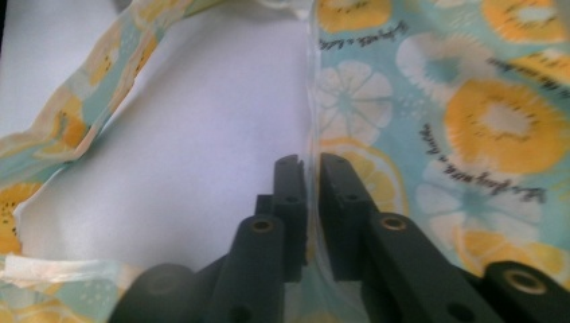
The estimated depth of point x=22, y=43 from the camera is 21.8 cm.
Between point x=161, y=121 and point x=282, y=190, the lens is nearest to point x=282, y=190.
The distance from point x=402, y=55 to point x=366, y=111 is 3.9 cm.
